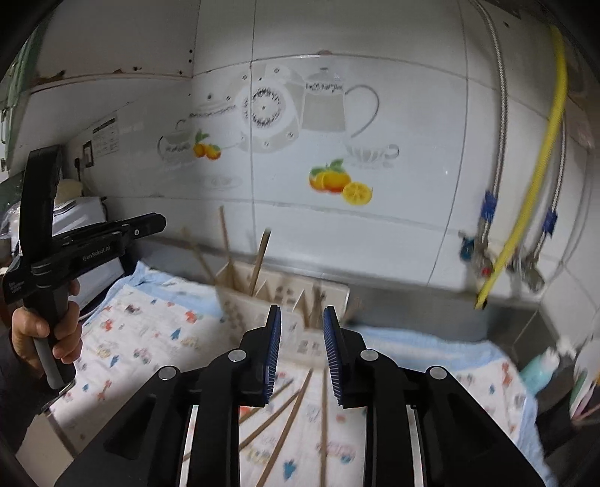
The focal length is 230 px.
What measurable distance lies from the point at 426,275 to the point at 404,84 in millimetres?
318

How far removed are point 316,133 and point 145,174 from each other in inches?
16.07

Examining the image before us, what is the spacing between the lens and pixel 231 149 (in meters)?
0.355

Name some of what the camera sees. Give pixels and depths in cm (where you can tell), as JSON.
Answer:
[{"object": "yellow hose", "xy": [532, 188]}, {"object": "white appliance", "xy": [78, 217]}, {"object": "cream utensil holder", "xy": [285, 296], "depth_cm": 36.3}, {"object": "patterned cloth", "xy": [157, 329], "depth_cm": 39.9}]

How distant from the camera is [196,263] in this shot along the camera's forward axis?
0.475 m

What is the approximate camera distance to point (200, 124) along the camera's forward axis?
0.343 meters

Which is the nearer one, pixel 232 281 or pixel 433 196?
pixel 433 196

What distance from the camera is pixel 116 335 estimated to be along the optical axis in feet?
1.189

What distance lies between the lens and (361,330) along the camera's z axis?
1.364ft

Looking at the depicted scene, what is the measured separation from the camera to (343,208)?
35.5cm

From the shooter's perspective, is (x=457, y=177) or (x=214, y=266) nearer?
(x=457, y=177)

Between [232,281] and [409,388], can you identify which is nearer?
[409,388]

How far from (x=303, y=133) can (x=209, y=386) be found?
13.31 inches

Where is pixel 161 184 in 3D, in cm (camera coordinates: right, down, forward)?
(-30.8, -15.7, 43.4)

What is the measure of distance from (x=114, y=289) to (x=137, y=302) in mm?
111

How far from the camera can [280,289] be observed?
14.17 inches

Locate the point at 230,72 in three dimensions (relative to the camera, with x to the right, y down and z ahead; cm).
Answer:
(-11.4, -30.3, 28.1)

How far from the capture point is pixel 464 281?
0.347 meters
